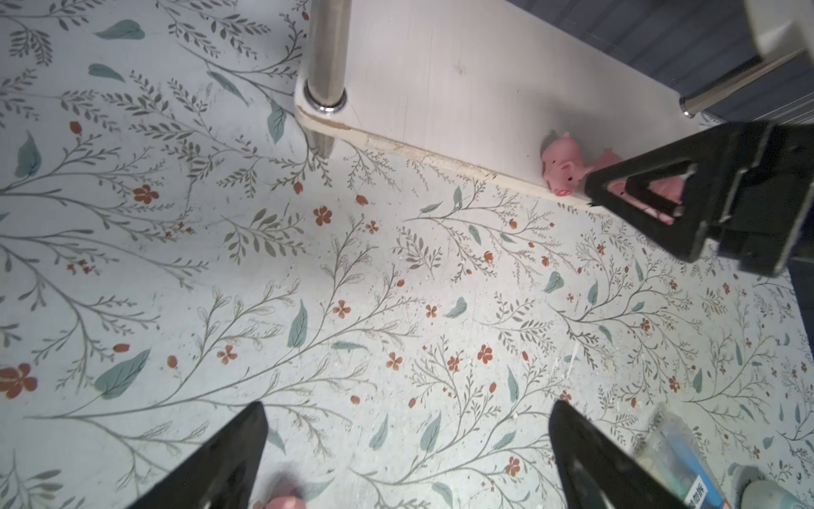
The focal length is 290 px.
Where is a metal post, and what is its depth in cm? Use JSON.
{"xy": [326, 96], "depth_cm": 19.7}
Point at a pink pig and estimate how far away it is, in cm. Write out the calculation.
Position in the image: (564, 166)
Opposite edges: (549, 145), (577, 185)
Size in pixels = sqrt((577 - 549)^2 + (185 - 145)^2) = 49 px
Actual size ≈ 4.1 cm
Depth = focal length * actual size / size in pixels = 290 * 4.1 / 49 = 24.3 cm
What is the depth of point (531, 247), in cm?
32.9
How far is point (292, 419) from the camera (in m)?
0.215
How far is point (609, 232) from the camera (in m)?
0.380
